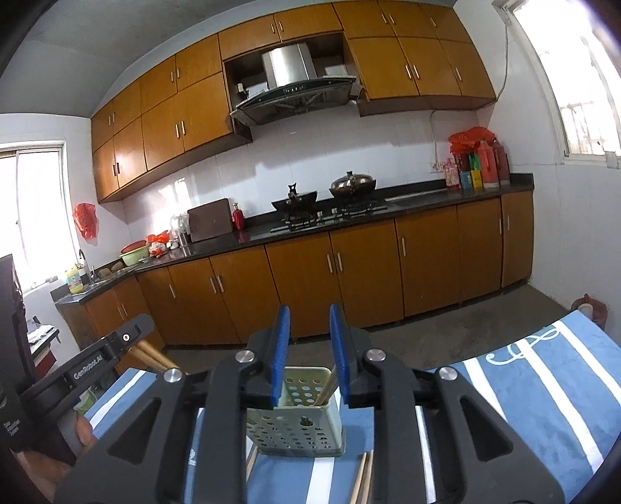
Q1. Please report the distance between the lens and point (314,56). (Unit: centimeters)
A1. 145.1 cm

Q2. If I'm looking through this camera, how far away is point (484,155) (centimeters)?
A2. 127.0 cm

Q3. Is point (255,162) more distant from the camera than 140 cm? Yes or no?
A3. yes

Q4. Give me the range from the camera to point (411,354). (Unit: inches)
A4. 46.4 in

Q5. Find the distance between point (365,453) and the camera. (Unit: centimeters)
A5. 23.2 cm

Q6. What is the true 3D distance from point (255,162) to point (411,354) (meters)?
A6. 1.762 m

